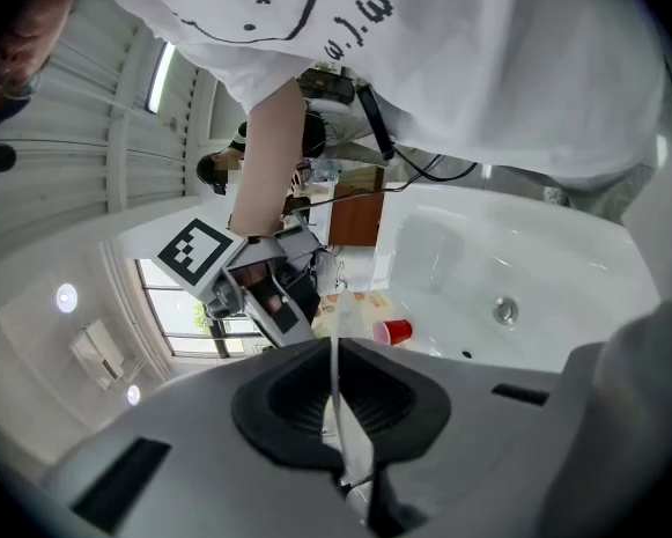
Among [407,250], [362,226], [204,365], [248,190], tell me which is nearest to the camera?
[248,190]

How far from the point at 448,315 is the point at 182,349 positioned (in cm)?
667.1

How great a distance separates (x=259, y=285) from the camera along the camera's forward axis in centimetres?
16.0

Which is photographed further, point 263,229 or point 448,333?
point 448,333

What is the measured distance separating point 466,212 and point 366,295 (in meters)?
0.318

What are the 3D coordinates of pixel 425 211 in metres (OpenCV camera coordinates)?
(0.205, -0.130, 0.361)

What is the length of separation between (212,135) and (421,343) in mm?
3914

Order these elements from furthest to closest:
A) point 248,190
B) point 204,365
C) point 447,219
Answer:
point 204,365
point 447,219
point 248,190

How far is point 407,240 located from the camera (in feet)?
1.377

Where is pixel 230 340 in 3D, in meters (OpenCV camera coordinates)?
(-3.031, 2.136, 4.479)

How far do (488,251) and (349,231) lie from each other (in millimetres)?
944

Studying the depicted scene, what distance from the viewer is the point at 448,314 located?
32.6 centimetres

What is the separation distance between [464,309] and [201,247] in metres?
0.417

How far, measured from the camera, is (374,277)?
55.0cm

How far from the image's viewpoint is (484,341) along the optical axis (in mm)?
257

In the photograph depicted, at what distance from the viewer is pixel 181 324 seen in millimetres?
3844

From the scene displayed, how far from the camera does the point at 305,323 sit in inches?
6.26

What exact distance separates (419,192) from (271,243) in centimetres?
36.2

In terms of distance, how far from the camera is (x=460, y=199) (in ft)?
0.926

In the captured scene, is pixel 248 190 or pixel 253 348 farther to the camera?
pixel 253 348

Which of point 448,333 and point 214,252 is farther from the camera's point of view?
point 448,333

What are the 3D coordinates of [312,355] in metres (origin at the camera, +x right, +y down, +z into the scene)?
(-0.012, 0.045, 0.085)

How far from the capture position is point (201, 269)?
12.3 centimetres
